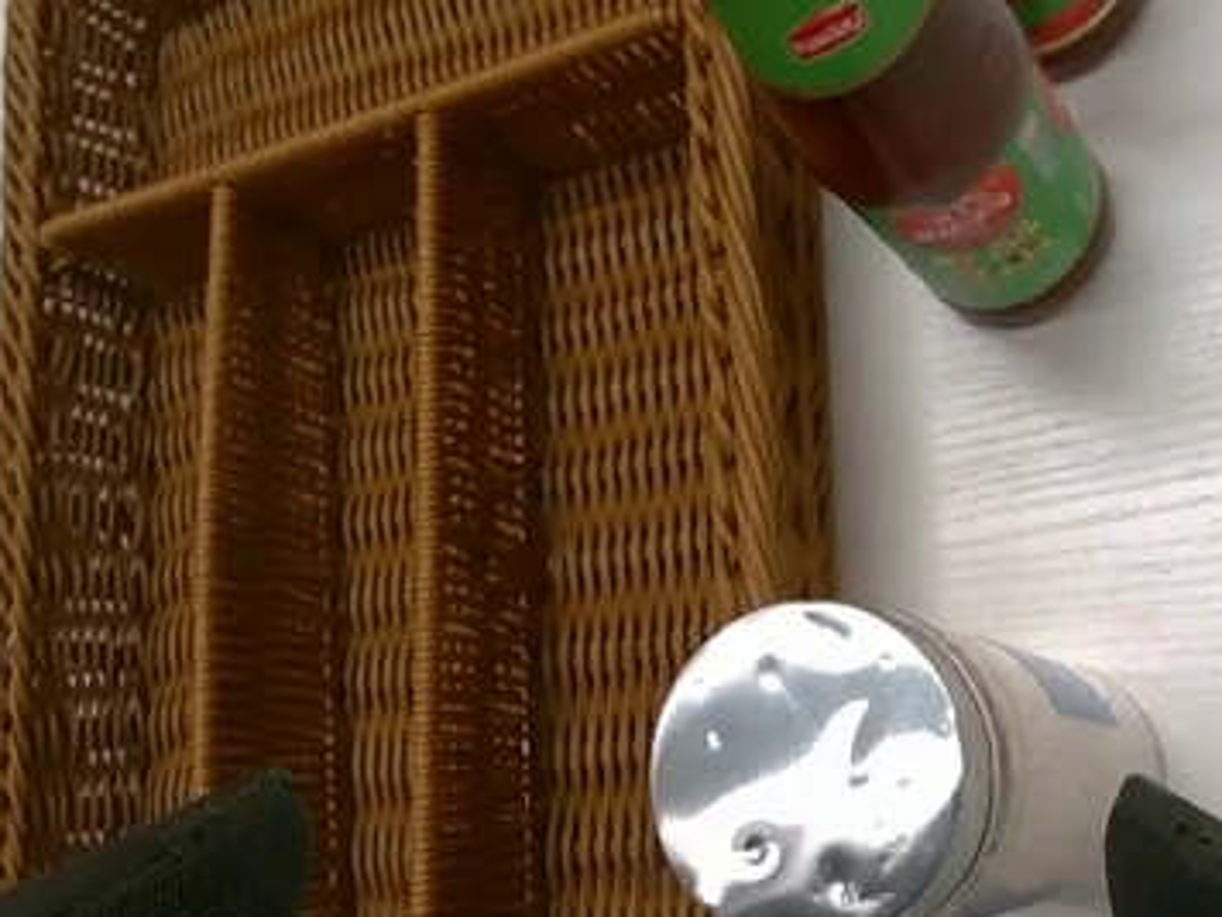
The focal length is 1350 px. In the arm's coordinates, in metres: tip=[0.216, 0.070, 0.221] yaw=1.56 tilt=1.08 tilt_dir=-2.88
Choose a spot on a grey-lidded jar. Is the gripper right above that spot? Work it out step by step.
Grey-lidded jar: pixel (877, 777)
Spot straight below the gripper: (919, 810)
Error right in the picture ≈ -0.007 m
Error up in the picture ≈ 0.005 m
Picture right, in the arm's axes = (cos(yaw), sin(yaw)) = (cos(1.56), sin(1.56)) = (0.011, 1.000)
Picture up, in the arm's axes = (-sin(yaw), cos(yaw)) = (-1.000, 0.011)
Move = error right × picture right + error up × picture up = -0.007 × (0.011, 1.000) + 0.005 × (-1.000, 0.011) = (-0.005, -0.007) m
Target = tip + move = (0.216, 0.070) + (-0.005, -0.007) = (0.211, 0.063) m
Length of the move = √((-0.005)² + (-0.007)²) = 0.009 m
Lined up (within 0.02 m)? 0.009 < 0.02, so yes
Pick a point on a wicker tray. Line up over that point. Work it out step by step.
Wicker tray: pixel (341, 176)
Spot straight below the gripper: (919, 810)
Error right in the picture ≈ -0.227 m
Error up in the picture ≈ 0.200 m
Picture right, in the arm's axes = (cos(yaw), sin(yaw)) = (cos(1.56), sin(1.56)) = (0.011, 1.000)
Picture up, in the arm's axes = (-sin(yaw), cos(yaw)) = (-1.000, 0.011)
Move = error right × picture right + error up × picture up = -0.227 × (0.011, 1.000) + 0.200 × (-1.000, 0.011) = (-0.202, -0.225) m
Target = tip + move = (0.216, 0.070) + (-0.202, -0.225) = (0.014, -0.155) m
Length of the move = √((-0.202)² + (-0.225)²) = 0.302 m
Lined up to begin with (within 0.02 m)? 0.302 ≥ 0.02, so no
